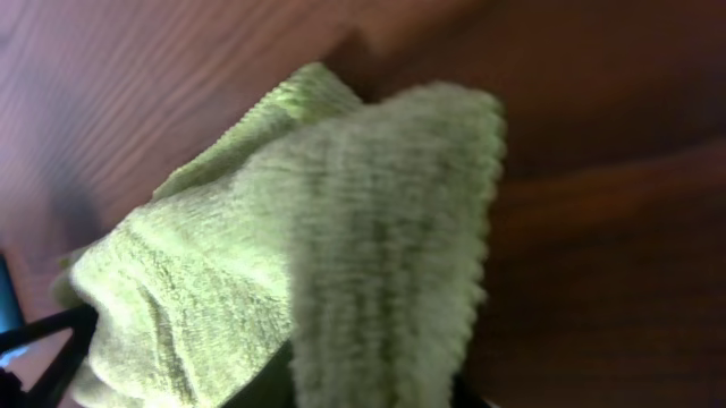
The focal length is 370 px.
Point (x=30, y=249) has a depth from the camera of 33.8 cm.
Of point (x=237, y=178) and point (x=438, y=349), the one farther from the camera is point (x=237, y=178).
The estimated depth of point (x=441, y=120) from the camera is 7.0 cm.
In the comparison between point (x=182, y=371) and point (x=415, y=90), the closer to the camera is point (x=415, y=90).
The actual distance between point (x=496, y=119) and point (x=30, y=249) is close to 43.1 cm.
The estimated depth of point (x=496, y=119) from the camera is 7.0 cm.
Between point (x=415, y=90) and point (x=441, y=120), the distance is 1.3 cm.
